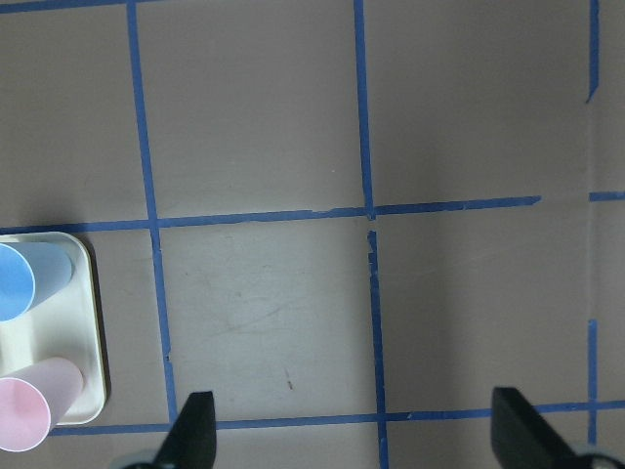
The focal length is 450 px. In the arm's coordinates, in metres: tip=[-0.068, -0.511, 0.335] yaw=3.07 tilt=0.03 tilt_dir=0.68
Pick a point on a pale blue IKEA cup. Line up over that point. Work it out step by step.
Pale blue IKEA cup: pixel (35, 269)
Going straight down, the gripper lands at: (332, 249)
Offset right in the image ≈ -0.286 m
Offset up in the image ≈ -0.006 m
Image right, in the arm's axes = (cos(yaw), sin(yaw)) = (cos(3.07), sin(3.07)) = (-0.997, 0.072)
Image up, in the arm's axes = (-sin(yaw), cos(yaw)) = (-0.072, -0.997)
Move = offset right * image right + offset up * image up = -0.286 * (-0.997, 0.072) + (-0.006) * (-0.072, -0.997) = (0.286, -0.015) m
Target = tip + move = (-0.068, -0.511) + (0.286, -0.015) = (0.218, -0.526) m
Distance to move = sqrt(0.286^2 + (-0.015)^2) = 0.286 m
Already lined up (within 0.02 m)? 0.286 >= 0.02, so no
